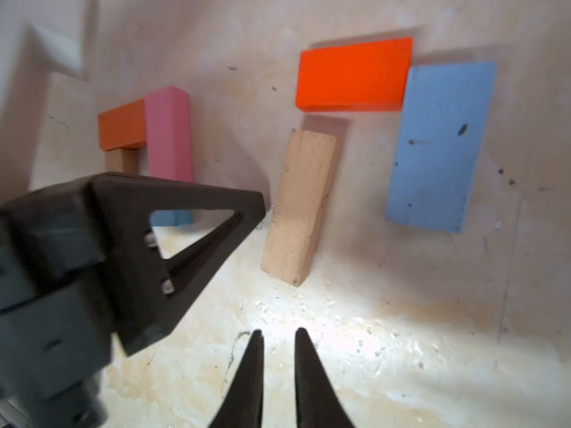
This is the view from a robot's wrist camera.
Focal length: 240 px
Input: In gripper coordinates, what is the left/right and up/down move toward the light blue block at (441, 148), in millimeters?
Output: Right: 66 mm, up: 66 mm
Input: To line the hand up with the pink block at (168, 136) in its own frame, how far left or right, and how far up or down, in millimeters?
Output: Left: 72 mm, up: 57 mm
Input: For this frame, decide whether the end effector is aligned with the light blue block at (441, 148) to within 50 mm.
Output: No
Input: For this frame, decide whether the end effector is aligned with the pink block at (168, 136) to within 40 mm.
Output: No
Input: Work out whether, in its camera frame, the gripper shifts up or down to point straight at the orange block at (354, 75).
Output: Up
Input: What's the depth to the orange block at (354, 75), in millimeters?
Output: 109 mm
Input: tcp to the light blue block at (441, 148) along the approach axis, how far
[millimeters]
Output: 33 mm
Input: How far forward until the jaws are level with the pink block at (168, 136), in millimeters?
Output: 104 mm
